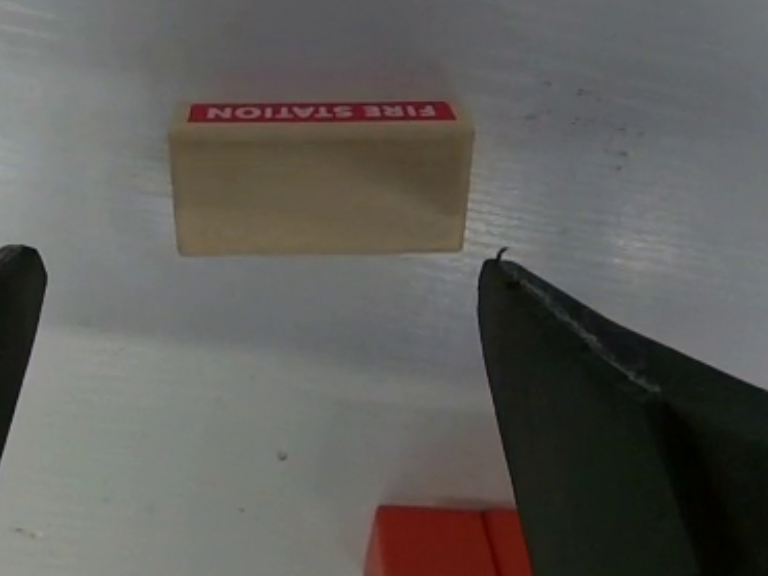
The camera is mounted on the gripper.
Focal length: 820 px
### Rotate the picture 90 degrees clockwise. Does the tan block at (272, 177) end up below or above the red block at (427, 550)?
above

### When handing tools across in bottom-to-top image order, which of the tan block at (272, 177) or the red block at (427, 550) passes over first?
the red block

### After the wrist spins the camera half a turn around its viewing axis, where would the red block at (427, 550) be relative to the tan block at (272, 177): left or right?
left

